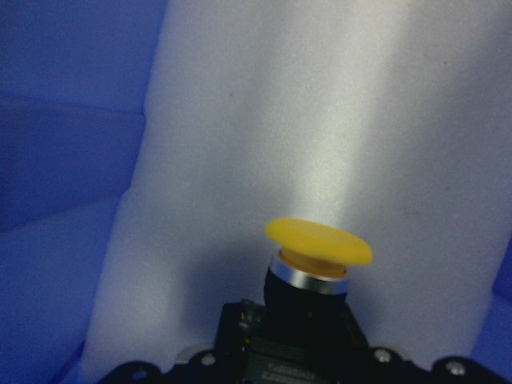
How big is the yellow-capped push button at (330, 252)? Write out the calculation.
Physical size ≈ 4.4 cm
Opposite edges: (268, 237), (368, 262)
Size in the image = √((368 - 268)² + (262 - 237)²) = 103 px
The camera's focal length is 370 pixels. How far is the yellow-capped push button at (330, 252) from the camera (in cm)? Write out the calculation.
Depth = focal length · physical size / size in the image = 370 · 4.4 / 103 = 15.8 cm
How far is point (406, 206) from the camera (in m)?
0.166
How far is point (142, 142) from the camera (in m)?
0.161
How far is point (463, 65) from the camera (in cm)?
15.8
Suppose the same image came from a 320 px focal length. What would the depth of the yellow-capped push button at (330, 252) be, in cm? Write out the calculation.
Depth = focal length · physical size / size in the image = 320 · 4.4 / 103 = 13.7 cm
